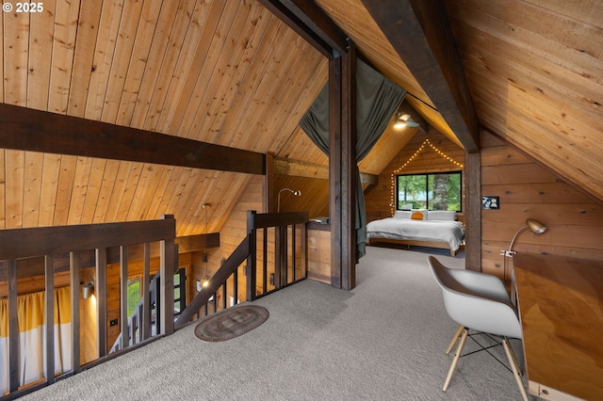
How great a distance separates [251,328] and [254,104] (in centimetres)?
251

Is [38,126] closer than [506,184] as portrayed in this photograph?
Yes

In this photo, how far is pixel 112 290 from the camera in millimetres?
4531

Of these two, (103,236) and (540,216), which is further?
(540,216)

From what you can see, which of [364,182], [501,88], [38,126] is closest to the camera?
[501,88]

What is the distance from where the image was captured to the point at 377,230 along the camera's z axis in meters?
5.95

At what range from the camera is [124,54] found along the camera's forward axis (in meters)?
2.15

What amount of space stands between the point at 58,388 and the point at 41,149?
5.93ft

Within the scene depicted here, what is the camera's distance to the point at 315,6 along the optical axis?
7.54 feet

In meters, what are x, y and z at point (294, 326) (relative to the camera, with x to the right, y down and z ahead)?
(-0.06, 1.05, 2.16)

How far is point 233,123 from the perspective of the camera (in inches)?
129

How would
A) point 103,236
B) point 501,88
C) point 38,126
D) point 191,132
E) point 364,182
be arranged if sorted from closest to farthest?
point 501,88, point 103,236, point 38,126, point 191,132, point 364,182

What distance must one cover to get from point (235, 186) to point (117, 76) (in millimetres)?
2274

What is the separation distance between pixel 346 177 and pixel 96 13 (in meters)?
2.53

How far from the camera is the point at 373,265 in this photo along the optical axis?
169 inches

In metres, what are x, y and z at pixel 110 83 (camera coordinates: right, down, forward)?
(-1.66, -1.02, 2.25)

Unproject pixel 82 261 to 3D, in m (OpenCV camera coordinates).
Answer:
(-2.91, 0.81, 3.44)

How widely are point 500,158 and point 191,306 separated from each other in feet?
11.4

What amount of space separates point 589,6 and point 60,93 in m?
3.08

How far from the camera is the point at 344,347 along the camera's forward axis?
1.85 meters

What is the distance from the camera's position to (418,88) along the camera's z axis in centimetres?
259

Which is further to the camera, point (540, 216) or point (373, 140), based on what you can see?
point (373, 140)

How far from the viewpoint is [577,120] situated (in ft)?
3.80
